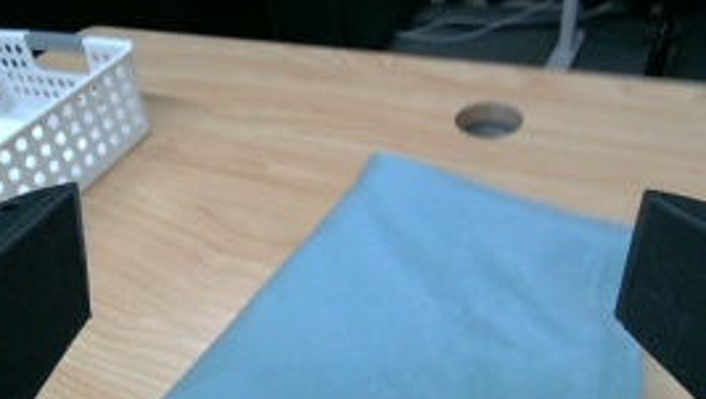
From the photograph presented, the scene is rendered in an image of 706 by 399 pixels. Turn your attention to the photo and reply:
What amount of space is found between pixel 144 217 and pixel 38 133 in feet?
0.32

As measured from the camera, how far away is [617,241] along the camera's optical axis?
30.2 centimetres

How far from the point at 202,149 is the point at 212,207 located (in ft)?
0.26

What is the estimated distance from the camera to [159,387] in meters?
0.30

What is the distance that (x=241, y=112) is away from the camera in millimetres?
511

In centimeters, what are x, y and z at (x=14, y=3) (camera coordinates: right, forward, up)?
(-75.1, 118.8, 43.5)

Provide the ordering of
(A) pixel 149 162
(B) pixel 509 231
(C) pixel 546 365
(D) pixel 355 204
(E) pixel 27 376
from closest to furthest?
1. (E) pixel 27 376
2. (C) pixel 546 365
3. (B) pixel 509 231
4. (D) pixel 355 204
5. (A) pixel 149 162

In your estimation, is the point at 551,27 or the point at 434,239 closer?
the point at 434,239

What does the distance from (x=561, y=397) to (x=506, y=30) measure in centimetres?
197.5

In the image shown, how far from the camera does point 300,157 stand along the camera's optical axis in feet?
1.47

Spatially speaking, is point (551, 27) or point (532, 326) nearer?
point (532, 326)

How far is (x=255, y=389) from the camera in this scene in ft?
0.86

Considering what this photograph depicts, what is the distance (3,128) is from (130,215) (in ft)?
0.75

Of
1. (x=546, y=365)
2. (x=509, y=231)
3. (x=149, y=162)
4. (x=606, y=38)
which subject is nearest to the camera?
(x=546, y=365)

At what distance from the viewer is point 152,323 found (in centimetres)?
33.5

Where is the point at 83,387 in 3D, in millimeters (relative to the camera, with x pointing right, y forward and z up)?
(-149, 305, -104)

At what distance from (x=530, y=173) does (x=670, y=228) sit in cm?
32.6

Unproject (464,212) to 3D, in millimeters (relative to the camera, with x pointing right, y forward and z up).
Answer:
(59, 322, -7)

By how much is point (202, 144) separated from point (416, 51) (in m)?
1.61

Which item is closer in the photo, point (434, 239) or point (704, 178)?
point (434, 239)

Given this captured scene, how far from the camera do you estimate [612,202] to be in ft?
1.23

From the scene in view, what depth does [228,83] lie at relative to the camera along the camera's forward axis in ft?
1.82

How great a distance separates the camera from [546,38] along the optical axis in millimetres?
1967
